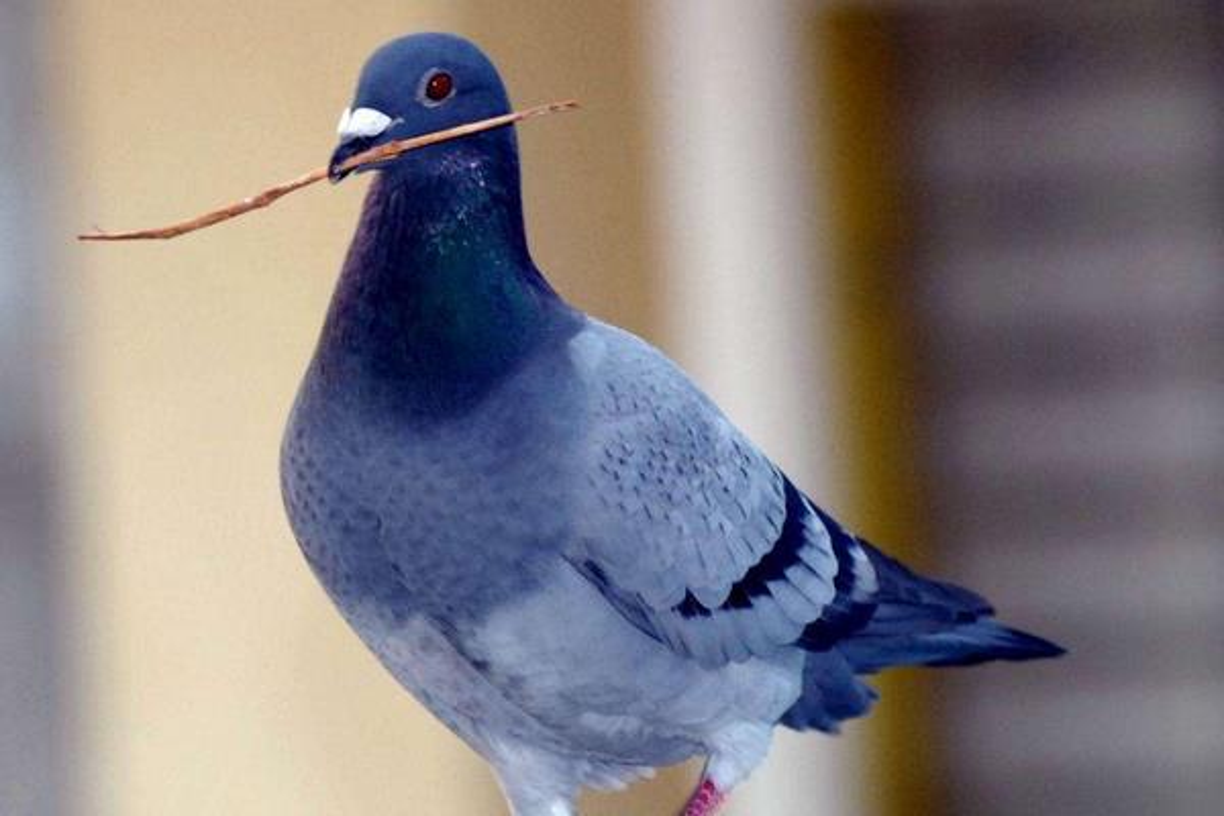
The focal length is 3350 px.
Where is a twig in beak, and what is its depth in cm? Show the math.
Position in the image: (323, 174)
Edge pixels: (78, 239), (572, 100)
Apparent size = sqrt((572 - 78)^2 + (239 - 100)^2) = 513 px
Physical size: about 15.5 cm
Depth = focal length * physical size / apparent size = 3350 * 15.5 / 513 = 101.2 cm
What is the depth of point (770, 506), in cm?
119.5
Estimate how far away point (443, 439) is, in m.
1.077
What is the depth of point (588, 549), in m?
1.100
